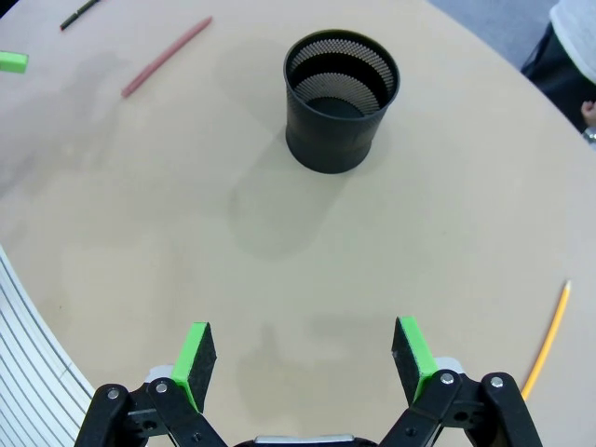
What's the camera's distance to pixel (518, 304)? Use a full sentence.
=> Relative to the camera, pixel (518, 304) sits at a depth of 28.3 centimeters.
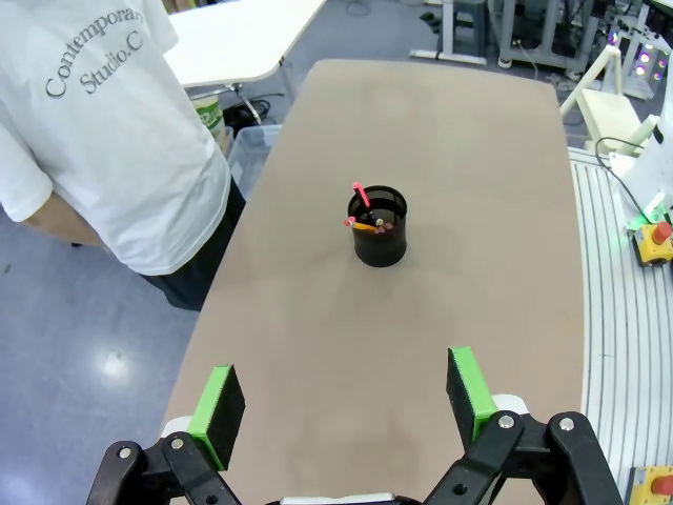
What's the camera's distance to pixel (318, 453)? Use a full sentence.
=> Relative to the camera, pixel (318, 453) sits at a depth of 46.9 centimeters.
